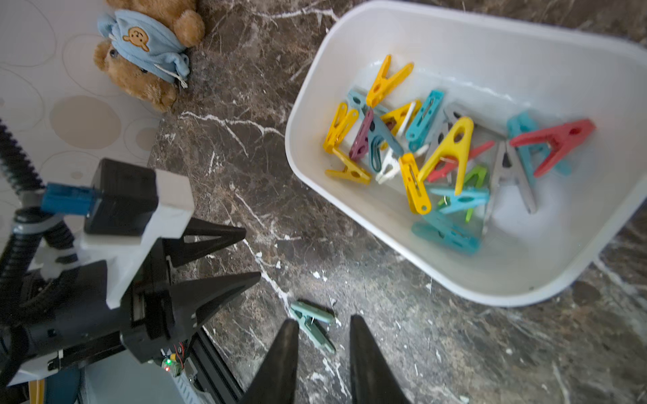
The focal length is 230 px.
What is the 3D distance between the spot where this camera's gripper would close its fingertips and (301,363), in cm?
24.6

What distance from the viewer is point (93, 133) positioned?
1.592 ft

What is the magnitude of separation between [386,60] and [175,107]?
0.45 metres

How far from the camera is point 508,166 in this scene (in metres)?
0.19

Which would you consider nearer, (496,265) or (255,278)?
(496,265)

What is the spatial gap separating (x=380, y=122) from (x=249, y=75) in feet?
0.84

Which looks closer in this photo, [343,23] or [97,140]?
[343,23]

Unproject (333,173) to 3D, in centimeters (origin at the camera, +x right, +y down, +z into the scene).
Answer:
(1.4, -2.9, 26.5)

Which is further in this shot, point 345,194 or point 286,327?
point 345,194

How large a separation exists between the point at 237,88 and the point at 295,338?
399mm

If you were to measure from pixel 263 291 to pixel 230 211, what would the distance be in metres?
0.13

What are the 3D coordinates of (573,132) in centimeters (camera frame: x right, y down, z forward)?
(18.7, -4.8, 16.8)

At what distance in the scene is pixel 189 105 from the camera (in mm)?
454

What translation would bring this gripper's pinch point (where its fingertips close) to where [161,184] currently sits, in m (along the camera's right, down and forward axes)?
(-0.095, -0.060, 0.038)

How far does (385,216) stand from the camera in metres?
0.23

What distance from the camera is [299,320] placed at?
0.917 ft

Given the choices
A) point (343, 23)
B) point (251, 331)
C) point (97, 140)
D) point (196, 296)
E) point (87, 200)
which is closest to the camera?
point (87, 200)

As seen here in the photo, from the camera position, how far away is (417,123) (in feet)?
0.70

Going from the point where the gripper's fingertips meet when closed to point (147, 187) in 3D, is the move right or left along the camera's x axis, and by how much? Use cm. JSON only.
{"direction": "left", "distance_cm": 9.8}

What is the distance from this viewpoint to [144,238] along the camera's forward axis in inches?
5.36

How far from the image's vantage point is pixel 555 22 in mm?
187

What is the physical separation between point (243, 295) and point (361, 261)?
20.2cm

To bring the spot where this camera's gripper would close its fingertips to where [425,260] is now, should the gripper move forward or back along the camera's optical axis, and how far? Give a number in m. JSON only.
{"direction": "forward", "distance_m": 0.074}

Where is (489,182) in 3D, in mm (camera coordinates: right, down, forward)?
(144, -14, 195)

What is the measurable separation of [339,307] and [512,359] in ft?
0.53

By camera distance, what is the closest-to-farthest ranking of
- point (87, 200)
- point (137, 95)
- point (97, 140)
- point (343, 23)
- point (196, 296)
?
point (87, 200), point (196, 296), point (343, 23), point (137, 95), point (97, 140)

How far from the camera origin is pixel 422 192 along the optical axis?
0.668 ft
